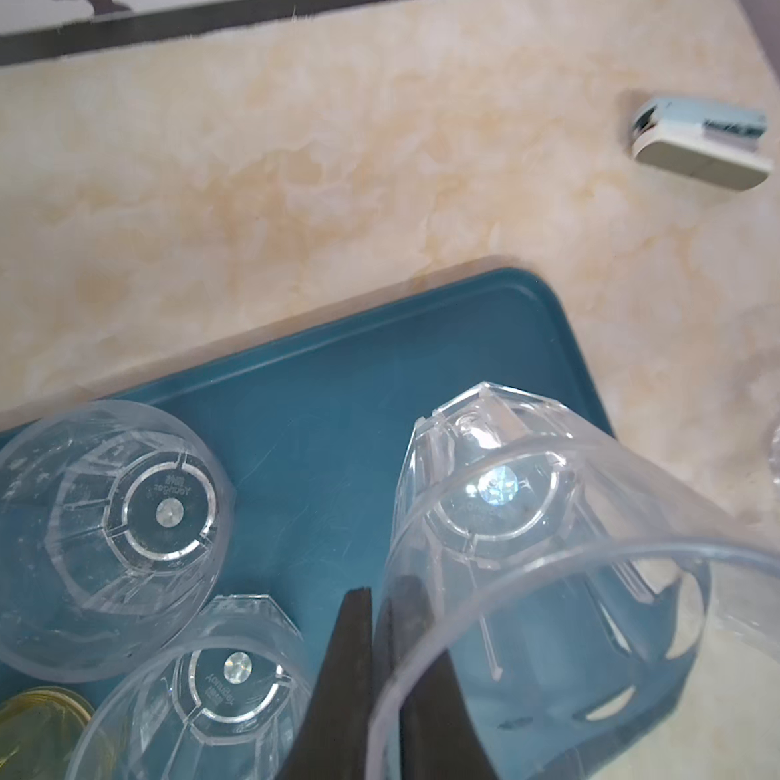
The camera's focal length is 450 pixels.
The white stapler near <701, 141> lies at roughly 32 centimetres from the camera.
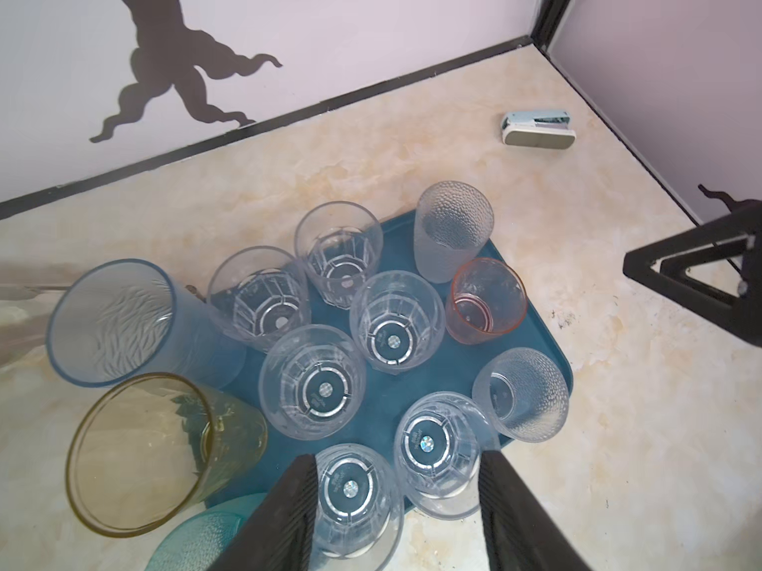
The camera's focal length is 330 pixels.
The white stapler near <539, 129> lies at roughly 48 centimetres from the camera.
